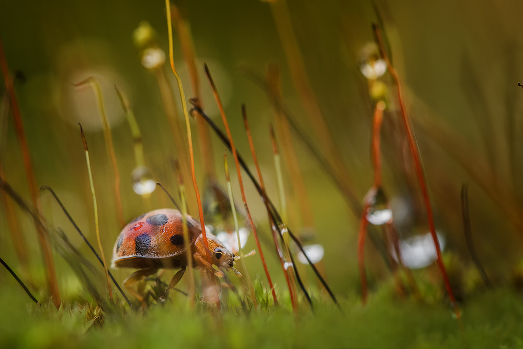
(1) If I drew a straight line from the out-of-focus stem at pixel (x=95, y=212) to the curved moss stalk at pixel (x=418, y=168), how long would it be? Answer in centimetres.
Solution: 1.9
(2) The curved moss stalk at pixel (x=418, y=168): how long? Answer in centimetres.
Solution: 1.9
